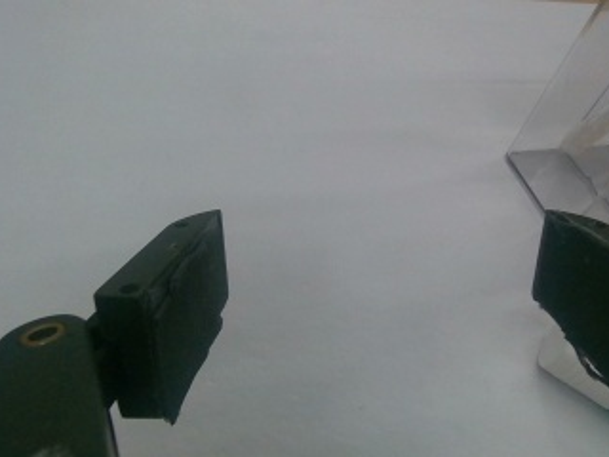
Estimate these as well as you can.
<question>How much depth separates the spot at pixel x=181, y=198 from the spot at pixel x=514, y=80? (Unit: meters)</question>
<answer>0.094 m.</answer>
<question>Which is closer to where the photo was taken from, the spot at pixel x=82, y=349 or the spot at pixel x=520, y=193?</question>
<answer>The spot at pixel x=82, y=349.</answer>
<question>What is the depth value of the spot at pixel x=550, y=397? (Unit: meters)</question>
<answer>0.148 m.</answer>
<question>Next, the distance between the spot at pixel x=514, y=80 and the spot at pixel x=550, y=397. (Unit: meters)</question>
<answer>0.226 m.</answer>
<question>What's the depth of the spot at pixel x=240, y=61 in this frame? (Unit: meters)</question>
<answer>0.262 m.</answer>
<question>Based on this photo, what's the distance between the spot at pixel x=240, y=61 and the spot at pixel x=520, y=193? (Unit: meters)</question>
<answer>0.184 m.</answer>
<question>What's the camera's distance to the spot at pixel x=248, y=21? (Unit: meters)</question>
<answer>0.294 m.</answer>
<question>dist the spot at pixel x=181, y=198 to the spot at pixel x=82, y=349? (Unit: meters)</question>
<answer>0.135 m.</answer>
